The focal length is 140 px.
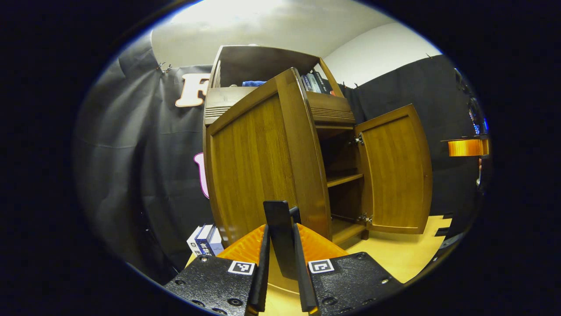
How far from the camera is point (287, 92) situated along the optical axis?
0.525 feet

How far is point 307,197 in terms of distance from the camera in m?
0.143

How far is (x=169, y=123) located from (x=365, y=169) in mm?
980

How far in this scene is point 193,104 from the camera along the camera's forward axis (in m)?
0.645

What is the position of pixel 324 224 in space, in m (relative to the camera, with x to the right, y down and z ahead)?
(0.048, 0.079, 0.132)

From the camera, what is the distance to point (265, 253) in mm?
80

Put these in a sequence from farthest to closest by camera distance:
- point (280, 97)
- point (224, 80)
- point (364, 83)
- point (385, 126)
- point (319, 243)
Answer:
point (364, 83)
point (224, 80)
point (385, 126)
point (280, 97)
point (319, 243)

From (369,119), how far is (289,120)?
51.67 inches

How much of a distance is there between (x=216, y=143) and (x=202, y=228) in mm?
325

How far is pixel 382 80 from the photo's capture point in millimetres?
864

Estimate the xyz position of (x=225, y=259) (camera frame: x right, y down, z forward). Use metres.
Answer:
(-0.035, 0.072, 0.062)

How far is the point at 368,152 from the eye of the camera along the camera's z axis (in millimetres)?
452

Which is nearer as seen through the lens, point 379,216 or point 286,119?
point 286,119

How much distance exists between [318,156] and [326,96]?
455 mm

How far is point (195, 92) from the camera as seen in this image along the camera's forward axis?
2.129 feet

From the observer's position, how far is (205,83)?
0.685 meters

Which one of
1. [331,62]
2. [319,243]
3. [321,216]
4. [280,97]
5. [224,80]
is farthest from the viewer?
[331,62]

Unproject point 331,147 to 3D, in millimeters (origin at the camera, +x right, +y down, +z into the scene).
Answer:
(251, -70, 655)

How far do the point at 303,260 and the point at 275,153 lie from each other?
5.20 inches

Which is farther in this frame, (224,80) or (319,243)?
(224,80)

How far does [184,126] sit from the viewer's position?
0.616 metres

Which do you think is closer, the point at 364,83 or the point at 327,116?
the point at 327,116

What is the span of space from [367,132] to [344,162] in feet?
0.638
